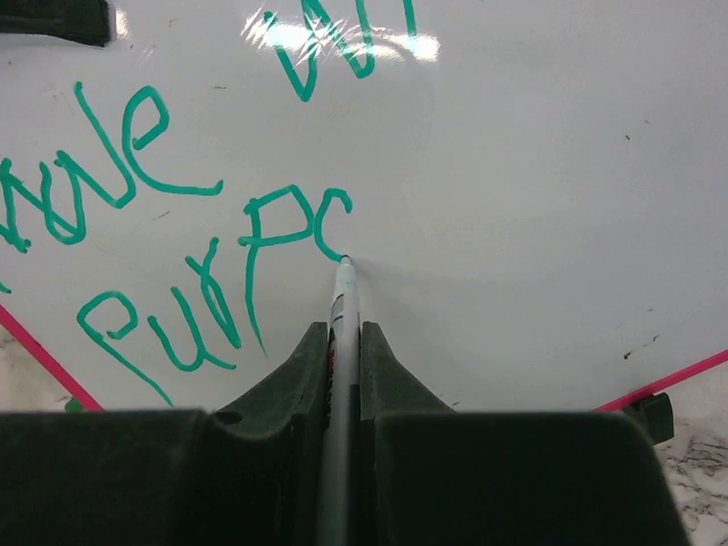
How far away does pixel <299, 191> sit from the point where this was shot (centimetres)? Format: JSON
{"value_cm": 16.8}
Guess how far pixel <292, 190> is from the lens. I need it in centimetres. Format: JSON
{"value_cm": 16.8}
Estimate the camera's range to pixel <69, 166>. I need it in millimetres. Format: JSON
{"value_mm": 159}
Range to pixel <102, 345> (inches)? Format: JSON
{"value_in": 7.5}
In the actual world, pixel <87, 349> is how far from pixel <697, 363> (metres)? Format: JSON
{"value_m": 0.283}
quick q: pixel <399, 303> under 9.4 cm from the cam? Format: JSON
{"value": false}
